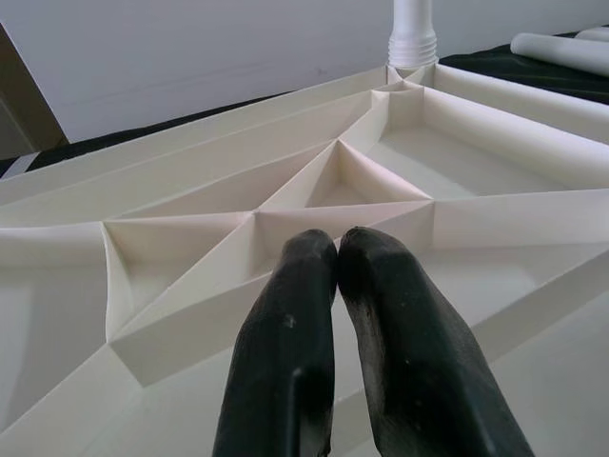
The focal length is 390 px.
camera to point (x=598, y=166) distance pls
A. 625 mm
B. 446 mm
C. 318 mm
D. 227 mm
D
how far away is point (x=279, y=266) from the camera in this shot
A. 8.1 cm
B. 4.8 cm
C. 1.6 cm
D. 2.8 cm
A
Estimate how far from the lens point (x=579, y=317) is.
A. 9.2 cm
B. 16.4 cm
B
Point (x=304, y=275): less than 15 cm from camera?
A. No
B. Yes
B
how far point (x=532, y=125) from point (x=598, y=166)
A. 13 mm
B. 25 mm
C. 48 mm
C
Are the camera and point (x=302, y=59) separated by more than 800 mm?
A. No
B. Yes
A
